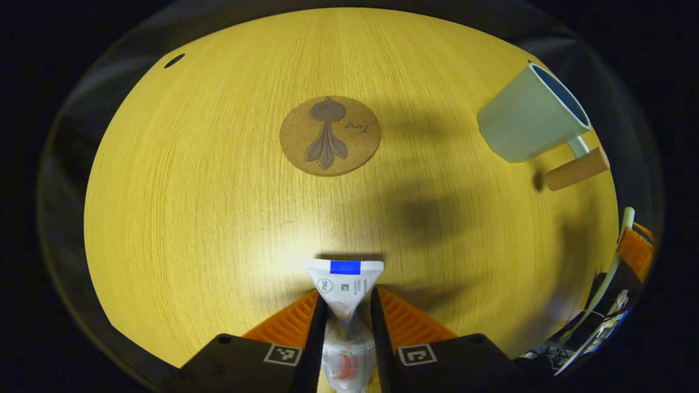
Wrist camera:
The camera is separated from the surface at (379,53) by 0.203 metres.
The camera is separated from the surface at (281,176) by 0.159 metres.
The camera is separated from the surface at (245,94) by 0.178 metres.
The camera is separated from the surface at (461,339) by 0.062 metres.
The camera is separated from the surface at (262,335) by 0.076 metres.
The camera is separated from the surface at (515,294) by 0.140 metres.
